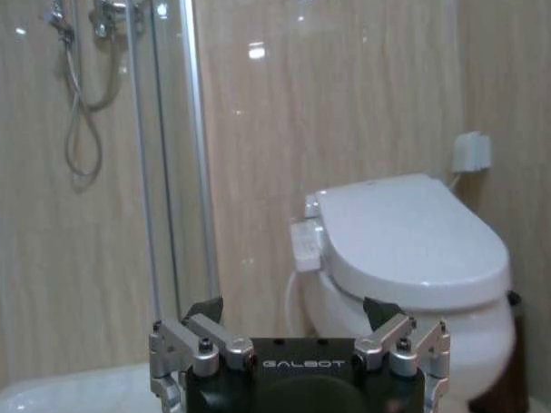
1. Does the spot at pixel (266, 146) lie beyond 300 centimetres of the camera? Yes or no?
no
2. Does the spot at pixel (500, 127) lie beyond 40 centimetres of the camera? Yes or no?
yes
3. Does the spot at pixel (235, 180) lie beyond 49 centimetres of the camera? Yes or no?
yes
4. Does the spot at pixel (42, 104) lie beyond 200 centimetres of the camera? Yes or no?
no
5. Does the spot at pixel (180, 98) lie beyond 60 centimetres of the camera? Yes or no?
yes
6. Does the spot at pixel (528, 319) lie beyond 40 centimetres of the camera? Yes or no?
yes
